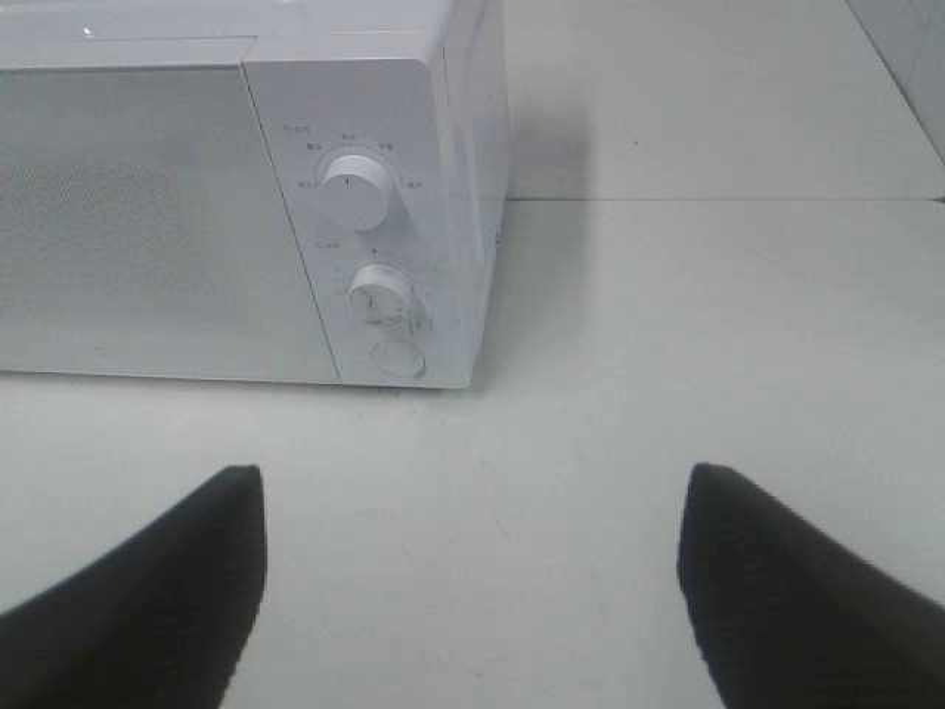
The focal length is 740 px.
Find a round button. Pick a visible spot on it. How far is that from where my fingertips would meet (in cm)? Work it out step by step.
Where the fingertips would meet: pixel (473, 518), depth ≈ 12.0 cm
Round button: pixel (359, 185), depth ≈ 37.4 cm
Ahead = object depth − fingertip depth = 37.4 − 12.0 = 25.4 cm
Right of the fingertips ≈ -5.7 cm
Down from the fingertips ≈ -10.3 cm
Distance = √(ahead² + right² + down²) = √(25.4² + (-5.7)² + (-10.3)²) = 28.0 cm
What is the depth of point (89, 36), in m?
0.388
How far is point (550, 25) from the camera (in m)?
0.953
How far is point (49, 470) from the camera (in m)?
0.506
